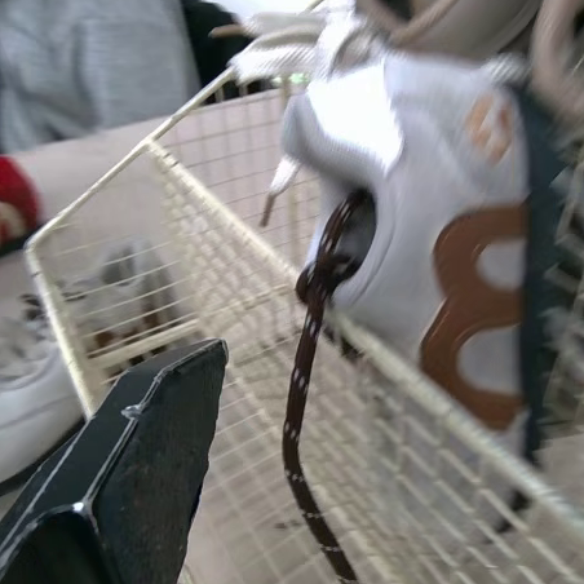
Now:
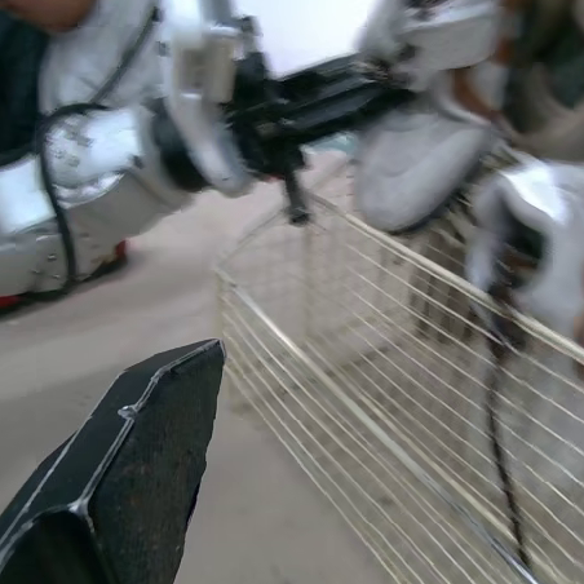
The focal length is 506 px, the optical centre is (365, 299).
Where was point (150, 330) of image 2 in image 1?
hidden
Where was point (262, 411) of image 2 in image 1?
hidden
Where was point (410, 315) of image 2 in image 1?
hidden
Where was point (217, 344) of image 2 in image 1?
on the gripper
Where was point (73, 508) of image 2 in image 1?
on the gripper
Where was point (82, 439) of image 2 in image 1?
on the gripper
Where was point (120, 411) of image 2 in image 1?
on the gripper
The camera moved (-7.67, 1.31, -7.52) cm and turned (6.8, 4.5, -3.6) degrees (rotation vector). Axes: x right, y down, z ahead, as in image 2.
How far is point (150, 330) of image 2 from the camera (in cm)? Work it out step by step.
In image 1: hidden, so can't triangulate
Estimated depth ≈ 38.4 cm
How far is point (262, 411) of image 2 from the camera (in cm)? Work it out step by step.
In image 1: hidden, so can't triangulate
Estimated depth ≈ 32.1 cm
